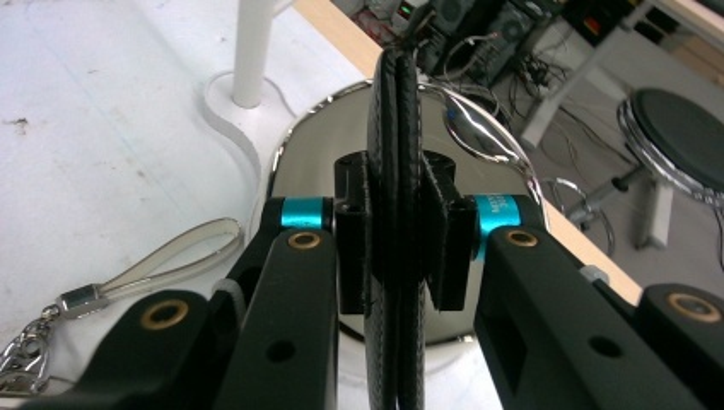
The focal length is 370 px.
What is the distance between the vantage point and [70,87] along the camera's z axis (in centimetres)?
24.5

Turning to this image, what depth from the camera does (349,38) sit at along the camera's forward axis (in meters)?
0.382

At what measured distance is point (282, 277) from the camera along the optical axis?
65 mm

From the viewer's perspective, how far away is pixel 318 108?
0.177 meters

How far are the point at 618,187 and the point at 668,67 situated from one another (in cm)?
72.6

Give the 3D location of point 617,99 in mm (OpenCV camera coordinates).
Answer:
(1334, -545, 1921)

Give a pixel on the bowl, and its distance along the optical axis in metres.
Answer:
[325, 161], 0.182 metres

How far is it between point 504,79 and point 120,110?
5.640ft

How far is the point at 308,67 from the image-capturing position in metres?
0.329

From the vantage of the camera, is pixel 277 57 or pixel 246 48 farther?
pixel 277 57

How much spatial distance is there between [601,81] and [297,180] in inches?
89.45

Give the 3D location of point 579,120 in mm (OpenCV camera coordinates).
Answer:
(1016, -391, 1719)

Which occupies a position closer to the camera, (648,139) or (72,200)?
(72,200)

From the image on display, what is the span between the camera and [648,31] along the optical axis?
141.2 cm

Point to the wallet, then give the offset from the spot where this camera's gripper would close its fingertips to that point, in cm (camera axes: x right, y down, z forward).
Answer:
(393, 135), offset (-0.1, -2.3, -2.3)

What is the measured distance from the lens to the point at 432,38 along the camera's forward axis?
1.455 metres

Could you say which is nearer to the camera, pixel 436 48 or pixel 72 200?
pixel 72 200

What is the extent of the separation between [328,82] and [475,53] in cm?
140.8

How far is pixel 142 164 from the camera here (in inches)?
9.13
